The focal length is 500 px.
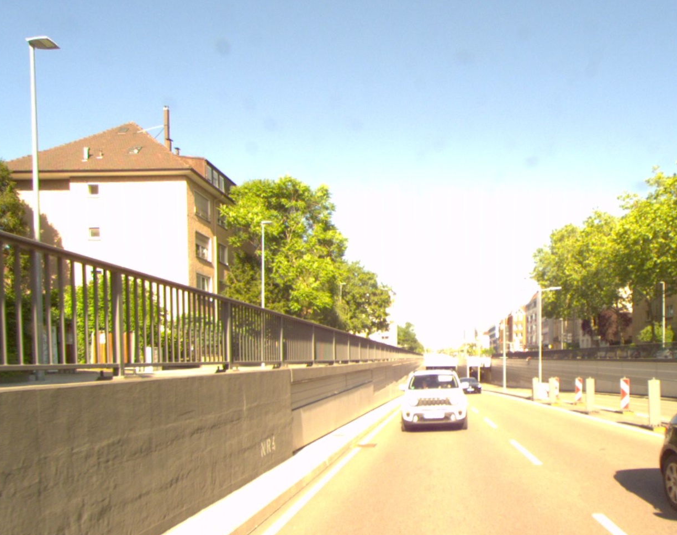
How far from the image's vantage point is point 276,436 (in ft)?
25.3

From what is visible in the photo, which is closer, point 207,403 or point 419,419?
point 207,403

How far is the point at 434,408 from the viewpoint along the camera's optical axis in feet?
40.8

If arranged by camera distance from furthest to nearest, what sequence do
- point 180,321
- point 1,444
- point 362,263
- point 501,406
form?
point 362,263
point 501,406
point 180,321
point 1,444

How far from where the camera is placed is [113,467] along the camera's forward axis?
13.3ft

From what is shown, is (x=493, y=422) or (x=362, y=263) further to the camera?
(x=362, y=263)

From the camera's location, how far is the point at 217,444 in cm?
577

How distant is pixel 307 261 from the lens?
38.4 m

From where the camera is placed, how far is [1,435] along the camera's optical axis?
126 inches

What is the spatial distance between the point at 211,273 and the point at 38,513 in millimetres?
36296

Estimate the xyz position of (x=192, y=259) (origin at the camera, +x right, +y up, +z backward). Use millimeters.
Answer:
(-9126, 193, -36332)

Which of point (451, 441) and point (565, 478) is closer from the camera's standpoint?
point (565, 478)

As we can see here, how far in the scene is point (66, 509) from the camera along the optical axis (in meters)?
3.55

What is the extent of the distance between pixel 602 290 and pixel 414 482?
56.1 metres

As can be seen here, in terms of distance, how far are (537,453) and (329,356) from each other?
6.11 m

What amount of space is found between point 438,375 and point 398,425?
2.80m

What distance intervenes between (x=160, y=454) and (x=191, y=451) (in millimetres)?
633

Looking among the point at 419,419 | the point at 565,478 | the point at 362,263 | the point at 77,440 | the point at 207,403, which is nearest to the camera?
the point at 77,440

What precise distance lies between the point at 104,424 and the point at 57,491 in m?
0.61

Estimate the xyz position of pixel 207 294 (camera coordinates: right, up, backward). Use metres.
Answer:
(-8.82, -2.15, -38.32)

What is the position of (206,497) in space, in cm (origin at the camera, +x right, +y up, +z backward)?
(-141, -247, -541)

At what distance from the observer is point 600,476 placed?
21.6 feet

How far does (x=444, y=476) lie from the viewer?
745cm
